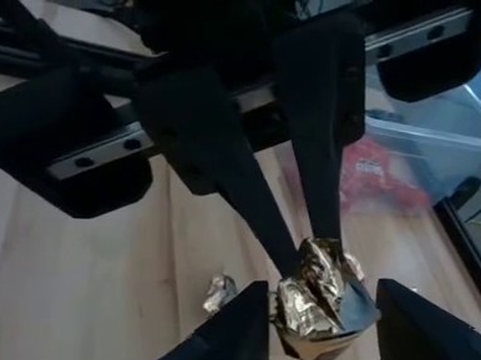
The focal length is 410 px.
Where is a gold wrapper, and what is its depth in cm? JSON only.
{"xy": [223, 285], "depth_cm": 35.7}
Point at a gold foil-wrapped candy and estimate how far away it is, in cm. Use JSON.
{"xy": [325, 310], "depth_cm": 11.1}
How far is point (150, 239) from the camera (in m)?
0.38
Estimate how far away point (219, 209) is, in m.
0.44
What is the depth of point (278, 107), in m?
0.16
